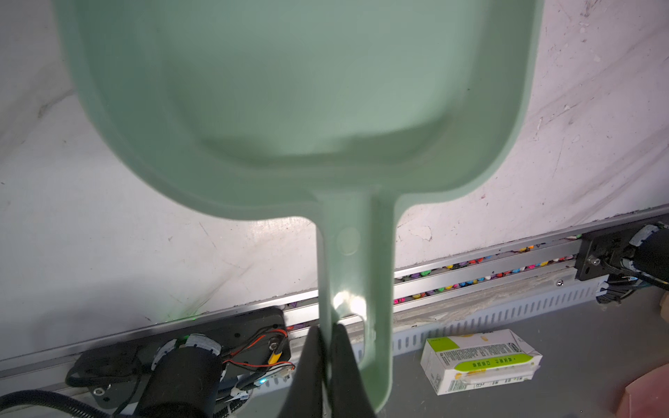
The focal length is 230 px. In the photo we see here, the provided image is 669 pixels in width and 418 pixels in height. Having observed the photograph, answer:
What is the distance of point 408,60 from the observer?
0.098m

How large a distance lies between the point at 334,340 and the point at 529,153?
0.969 feet

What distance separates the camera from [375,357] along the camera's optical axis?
9.3 cm

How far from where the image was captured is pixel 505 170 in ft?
0.844

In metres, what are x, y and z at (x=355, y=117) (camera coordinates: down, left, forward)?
(-0.035, -0.011, 0.098)

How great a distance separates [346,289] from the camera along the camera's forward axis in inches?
3.43

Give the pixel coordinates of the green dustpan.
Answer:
[308,91]

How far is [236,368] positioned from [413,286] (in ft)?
0.717

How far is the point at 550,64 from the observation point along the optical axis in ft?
0.747

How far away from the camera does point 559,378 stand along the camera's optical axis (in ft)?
1.387

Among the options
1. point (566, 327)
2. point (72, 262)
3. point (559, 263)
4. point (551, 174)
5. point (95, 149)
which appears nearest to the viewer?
point (95, 149)

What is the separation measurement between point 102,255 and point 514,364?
1.522 feet

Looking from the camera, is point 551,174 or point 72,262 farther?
point 551,174

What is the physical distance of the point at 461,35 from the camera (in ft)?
0.317

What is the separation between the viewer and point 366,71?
0.311ft

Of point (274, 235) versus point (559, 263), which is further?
point (559, 263)

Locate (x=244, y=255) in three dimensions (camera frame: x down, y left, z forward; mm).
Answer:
(45, 82, 230)

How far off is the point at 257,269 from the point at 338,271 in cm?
17.3
